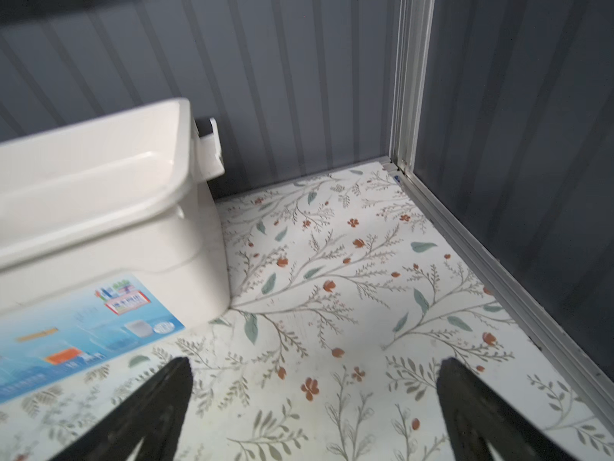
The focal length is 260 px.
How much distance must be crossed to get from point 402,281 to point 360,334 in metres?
0.080

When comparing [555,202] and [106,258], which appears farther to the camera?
[555,202]

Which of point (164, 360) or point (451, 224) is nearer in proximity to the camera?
point (164, 360)

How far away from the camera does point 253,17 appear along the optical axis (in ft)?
1.154

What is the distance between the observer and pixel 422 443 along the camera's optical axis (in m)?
0.199

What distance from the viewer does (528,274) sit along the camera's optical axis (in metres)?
0.307

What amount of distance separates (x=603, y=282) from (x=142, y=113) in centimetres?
52.1

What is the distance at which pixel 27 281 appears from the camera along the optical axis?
0.185 meters

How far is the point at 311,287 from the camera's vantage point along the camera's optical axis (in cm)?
31.4

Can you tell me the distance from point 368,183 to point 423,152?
0.131 metres

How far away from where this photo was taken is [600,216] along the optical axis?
0.217 meters

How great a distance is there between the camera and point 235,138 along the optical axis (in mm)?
449

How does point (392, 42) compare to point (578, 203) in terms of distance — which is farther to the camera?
point (392, 42)

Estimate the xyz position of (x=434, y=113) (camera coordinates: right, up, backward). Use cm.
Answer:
(20.8, 17.8, -40.9)

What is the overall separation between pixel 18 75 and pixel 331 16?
424 mm

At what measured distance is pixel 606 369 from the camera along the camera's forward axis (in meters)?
0.245

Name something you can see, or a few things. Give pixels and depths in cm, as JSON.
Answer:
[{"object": "white tub", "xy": [99, 239], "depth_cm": 18.3}]

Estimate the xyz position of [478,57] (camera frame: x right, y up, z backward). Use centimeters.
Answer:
(20.7, 19.5, -30.0)
